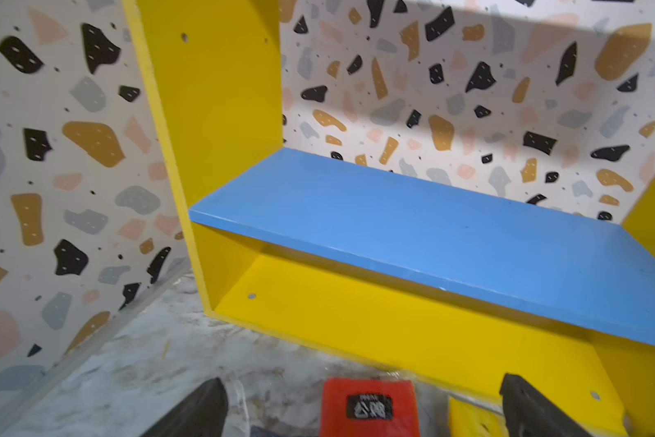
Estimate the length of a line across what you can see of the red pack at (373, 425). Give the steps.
Actual span ≈ 8.6 cm
Edges: (320, 425), (419, 425)
Span in the image = 419 - 320 = 99 px
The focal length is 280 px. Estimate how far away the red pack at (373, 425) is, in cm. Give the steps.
Distance from the camera = focal length × actual span / span in the image = 280 × 8.6 / 99 = 24.3 cm
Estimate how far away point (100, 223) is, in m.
0.338
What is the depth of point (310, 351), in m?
0.324
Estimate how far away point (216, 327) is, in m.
0.330
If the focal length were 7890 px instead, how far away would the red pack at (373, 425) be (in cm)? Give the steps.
Distance from the camera = focal length × actual span / span in the image = 7890 × 8.6 / 99 = 685.4 cm
